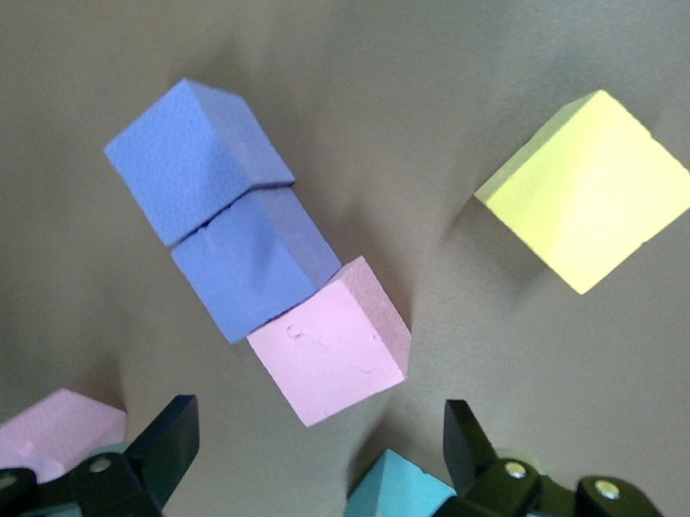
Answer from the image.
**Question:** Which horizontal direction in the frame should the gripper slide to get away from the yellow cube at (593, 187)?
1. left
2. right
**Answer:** 1. left

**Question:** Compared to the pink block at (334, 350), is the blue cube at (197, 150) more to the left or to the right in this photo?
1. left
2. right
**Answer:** 1. left

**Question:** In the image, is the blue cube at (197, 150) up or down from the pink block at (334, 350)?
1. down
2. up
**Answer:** 2. up

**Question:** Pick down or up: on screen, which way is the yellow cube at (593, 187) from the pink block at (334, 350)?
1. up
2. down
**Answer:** 1. up

